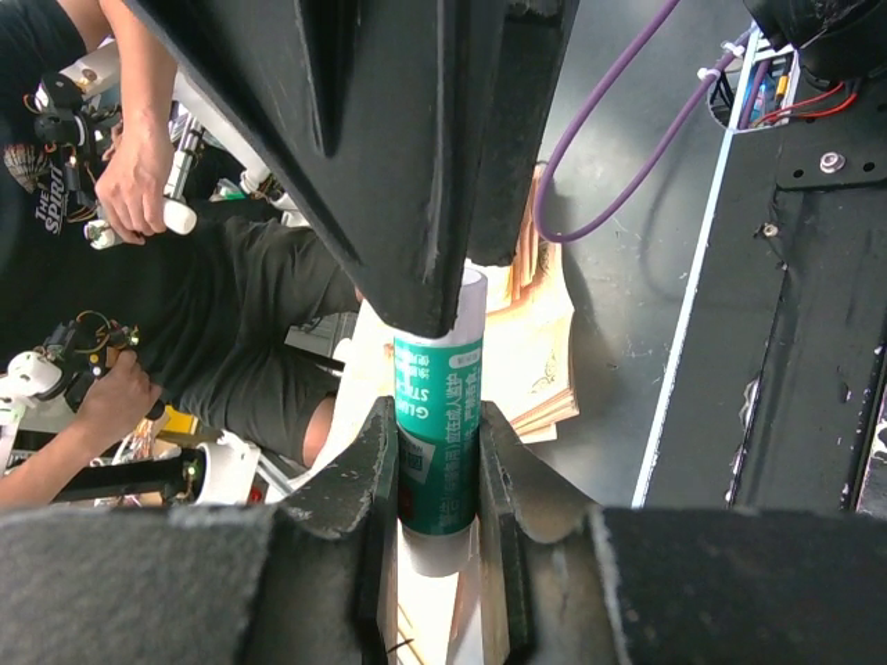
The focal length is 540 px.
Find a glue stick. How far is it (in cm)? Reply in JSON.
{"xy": [435, 370], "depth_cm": 10.7}
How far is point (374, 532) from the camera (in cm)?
6.1
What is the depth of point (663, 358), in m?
0.422
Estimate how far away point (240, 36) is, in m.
0.078
